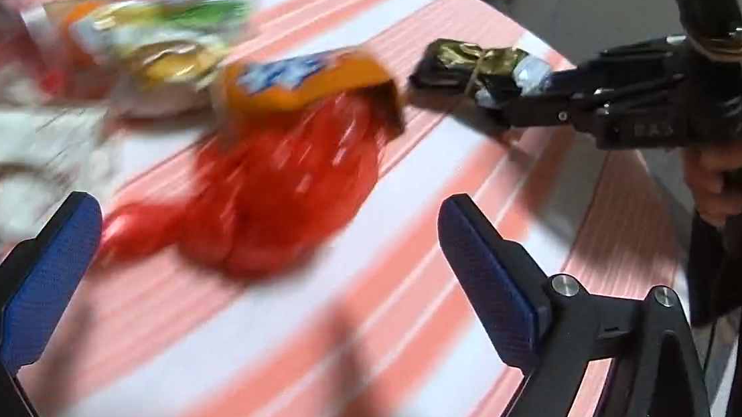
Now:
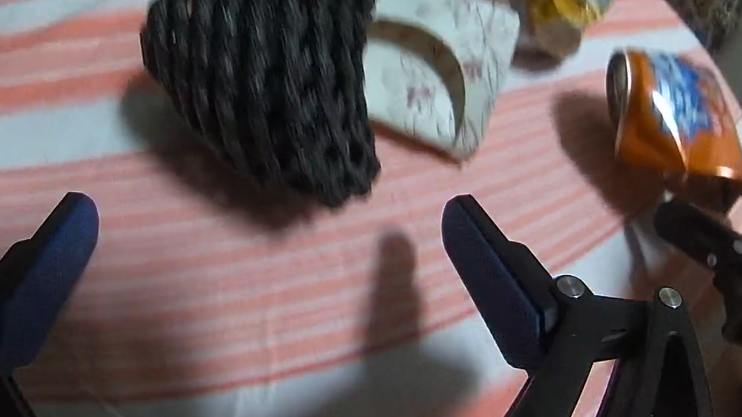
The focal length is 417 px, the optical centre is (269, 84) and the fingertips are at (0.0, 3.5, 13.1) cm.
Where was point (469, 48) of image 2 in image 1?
[69, 156]
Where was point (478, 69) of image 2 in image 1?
[78, 169]
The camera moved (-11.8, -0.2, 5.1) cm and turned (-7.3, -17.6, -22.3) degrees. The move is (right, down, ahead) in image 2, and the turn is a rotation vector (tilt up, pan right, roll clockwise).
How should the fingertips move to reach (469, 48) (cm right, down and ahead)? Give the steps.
In image 1: (69, 156)
Lens distortion: too large to triangulate
Depth: about 13.9 cm
Right of the camera: about 7.3 cm
Down from the camera: about -1.3 cm
From the fingertips = (right, down, depth) - fingertips = (7.3, -1.3, 13.9) - (0.0, 3.5, 13.1) = (7.3, -4.8, 0.8) cm
Would the fingertips close on that exact spot? no
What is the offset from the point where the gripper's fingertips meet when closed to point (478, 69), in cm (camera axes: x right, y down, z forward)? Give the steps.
In image 1: (78, 169)
Lens distortion: too large to triangulate
Depth: about 13.8 cm
Right of the camera: about 7.6 cm
Down from the camera: about -0.5 cm
From the fingertips = (right, down, depth) - fingertips = (7.6, -0.5, 13.8) - (0.0, 3.5, 13.1) = (7.6, -4.0, 0.7) cm
Would the fingertips close on that exact spot? no
